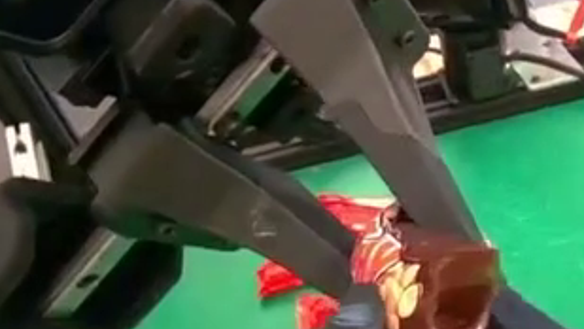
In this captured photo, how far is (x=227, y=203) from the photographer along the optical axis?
142mm

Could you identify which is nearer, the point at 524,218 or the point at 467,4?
the point at 524,218

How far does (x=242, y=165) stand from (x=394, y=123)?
0.125 feet

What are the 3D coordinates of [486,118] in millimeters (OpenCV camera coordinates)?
(170, -40, 521)

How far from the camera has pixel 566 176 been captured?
43.7cm

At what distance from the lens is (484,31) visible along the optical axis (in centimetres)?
48.8

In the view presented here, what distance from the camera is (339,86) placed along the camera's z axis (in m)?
0.134

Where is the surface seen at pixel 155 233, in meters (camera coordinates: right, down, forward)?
(-0.032, 0.017, 0.155)

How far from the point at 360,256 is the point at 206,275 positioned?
14.52 inches

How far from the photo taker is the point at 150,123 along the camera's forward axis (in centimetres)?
14.6

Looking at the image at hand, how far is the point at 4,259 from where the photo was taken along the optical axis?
150mm

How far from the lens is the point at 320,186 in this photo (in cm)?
52.1

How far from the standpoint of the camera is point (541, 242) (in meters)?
0.392

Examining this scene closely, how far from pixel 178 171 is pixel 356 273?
0.158 feet

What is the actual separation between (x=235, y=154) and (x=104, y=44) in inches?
1.56

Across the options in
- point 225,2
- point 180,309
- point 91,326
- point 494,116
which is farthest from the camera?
point 494,116

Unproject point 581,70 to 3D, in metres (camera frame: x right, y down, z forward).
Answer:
(0.249, -0.082, 0.508)

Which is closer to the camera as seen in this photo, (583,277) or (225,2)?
(225,2)

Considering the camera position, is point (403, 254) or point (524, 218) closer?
point (403, 254)

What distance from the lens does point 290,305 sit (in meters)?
0.420

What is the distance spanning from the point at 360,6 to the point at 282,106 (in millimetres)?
43

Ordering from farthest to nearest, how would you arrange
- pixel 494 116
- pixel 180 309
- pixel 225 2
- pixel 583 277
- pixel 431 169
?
pixel 494 116
pixel 180 309
pixel 583 277
pixel 225 2
pixel 431 169

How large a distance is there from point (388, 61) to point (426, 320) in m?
0.085
